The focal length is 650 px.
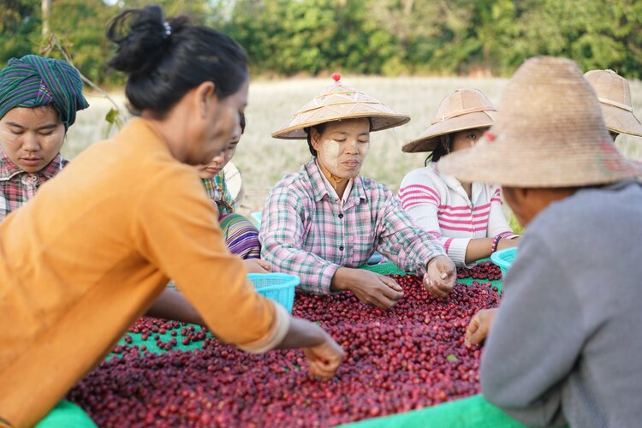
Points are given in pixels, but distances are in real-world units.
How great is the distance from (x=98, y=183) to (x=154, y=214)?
0.21m

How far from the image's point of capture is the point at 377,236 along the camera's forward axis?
12.7 feet

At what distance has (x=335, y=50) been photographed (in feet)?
112

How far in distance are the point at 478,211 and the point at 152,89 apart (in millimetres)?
2789

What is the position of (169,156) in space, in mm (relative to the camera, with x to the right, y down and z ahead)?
(-443, -169, 1890)

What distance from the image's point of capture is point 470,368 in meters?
2.43

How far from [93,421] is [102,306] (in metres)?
0.42

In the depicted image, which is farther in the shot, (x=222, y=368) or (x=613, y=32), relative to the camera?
(x=613, y=32)

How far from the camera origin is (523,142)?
6.44 ft

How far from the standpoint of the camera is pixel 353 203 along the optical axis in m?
3.75

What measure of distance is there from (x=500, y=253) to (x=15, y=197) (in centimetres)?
257

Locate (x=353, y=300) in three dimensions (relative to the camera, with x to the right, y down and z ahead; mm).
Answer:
(170, 444, 3342)

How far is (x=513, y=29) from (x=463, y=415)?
3205cm

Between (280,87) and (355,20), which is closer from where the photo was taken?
(280,87)

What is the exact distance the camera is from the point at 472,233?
4.21 m

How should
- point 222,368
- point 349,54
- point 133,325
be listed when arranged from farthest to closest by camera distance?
1. point 349,54
2. point 133,325
3. point 222,368

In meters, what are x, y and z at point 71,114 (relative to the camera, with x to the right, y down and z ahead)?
(-1.32, -0.53, 3.43)

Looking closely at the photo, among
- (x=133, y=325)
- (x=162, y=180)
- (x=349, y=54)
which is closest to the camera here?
(x=162, y=180)

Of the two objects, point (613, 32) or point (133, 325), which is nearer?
point (133, 325)

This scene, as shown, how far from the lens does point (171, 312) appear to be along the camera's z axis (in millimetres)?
2439

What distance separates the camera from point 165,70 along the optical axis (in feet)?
6.38

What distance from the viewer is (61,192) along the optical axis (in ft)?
6.19

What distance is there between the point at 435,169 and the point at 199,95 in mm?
2517
